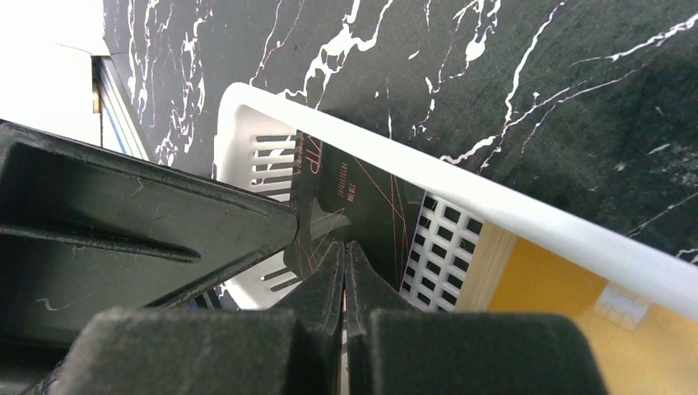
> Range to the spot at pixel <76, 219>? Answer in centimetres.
around 9.8 cm
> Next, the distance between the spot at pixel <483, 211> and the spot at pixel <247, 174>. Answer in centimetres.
around 12.3 cm
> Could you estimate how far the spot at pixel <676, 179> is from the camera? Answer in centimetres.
around 8.3 cm
